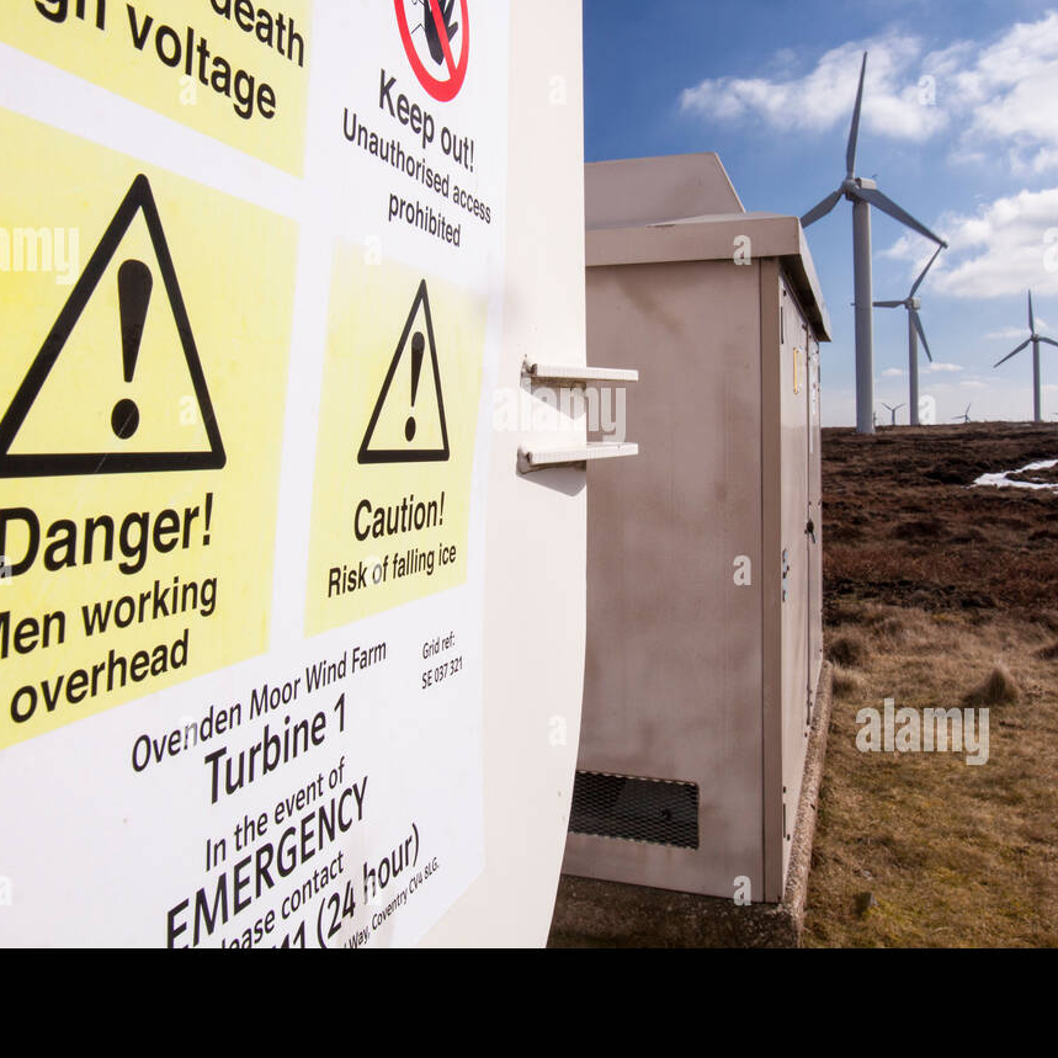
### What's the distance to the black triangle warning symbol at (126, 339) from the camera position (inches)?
around 16.3 in

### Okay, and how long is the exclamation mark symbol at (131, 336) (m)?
around 0.074 m

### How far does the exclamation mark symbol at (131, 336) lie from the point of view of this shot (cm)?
around 41.6 cm

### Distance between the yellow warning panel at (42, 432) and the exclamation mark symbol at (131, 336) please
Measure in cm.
around 5.7 cm

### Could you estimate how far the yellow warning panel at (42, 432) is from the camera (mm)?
around 381 mm

